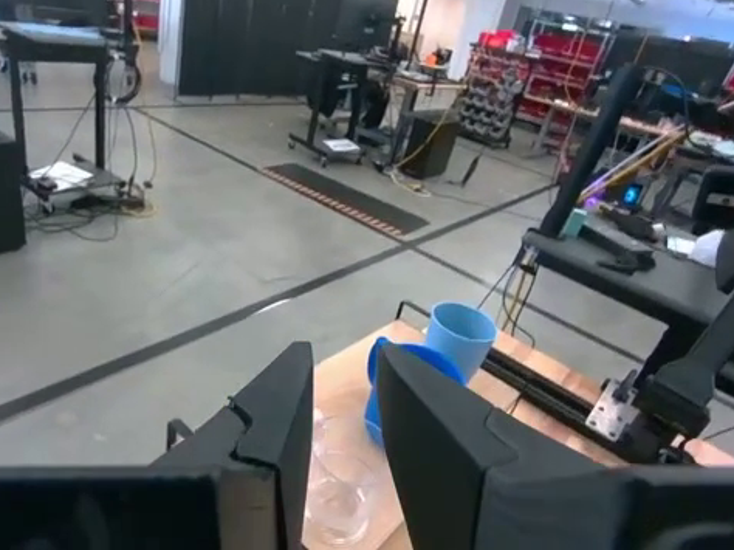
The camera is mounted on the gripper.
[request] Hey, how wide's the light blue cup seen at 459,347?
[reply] 3.3 in
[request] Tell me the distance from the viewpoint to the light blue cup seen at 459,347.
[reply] 21.9 in
